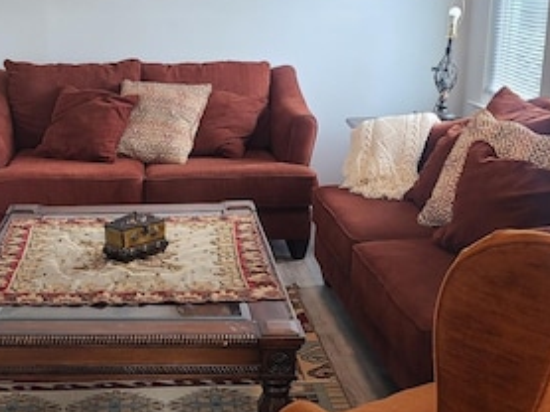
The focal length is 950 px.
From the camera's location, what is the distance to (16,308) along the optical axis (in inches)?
105

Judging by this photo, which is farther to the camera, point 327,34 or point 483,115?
point 327,34

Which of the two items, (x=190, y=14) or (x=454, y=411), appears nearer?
(x=454, y=411)

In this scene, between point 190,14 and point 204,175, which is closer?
point 204,175

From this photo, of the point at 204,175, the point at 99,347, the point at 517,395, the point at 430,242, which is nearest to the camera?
the point at 517,395

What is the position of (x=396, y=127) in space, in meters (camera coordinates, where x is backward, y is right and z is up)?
(-4.36, 0.54, 0.35)

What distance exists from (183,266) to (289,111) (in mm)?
2132

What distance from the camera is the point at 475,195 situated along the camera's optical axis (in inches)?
133

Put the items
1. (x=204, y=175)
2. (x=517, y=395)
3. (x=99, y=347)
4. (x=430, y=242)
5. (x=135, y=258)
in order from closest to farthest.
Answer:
(x=517, y=395) → (x=99, y=347) → (x=135, y=258) → (x=430, y=242) → (x=204, y=175)

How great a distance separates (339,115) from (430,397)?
3593mm

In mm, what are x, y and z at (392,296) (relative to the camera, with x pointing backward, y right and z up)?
(-3121, 375, -291)

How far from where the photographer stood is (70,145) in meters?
4.74

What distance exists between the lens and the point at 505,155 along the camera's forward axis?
138 inches

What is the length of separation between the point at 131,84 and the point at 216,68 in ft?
1.62

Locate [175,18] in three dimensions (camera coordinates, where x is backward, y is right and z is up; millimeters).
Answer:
(-5417, -575, 1071)

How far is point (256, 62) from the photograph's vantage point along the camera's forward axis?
17.7ft

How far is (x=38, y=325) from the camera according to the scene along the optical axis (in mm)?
2527

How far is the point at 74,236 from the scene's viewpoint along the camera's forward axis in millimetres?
3245

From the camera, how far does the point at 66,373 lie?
2.50 m

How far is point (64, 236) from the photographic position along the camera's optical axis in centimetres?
324

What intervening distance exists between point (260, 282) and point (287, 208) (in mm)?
1848

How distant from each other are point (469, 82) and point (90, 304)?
3.52 m

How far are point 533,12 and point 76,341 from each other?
3.22 metres
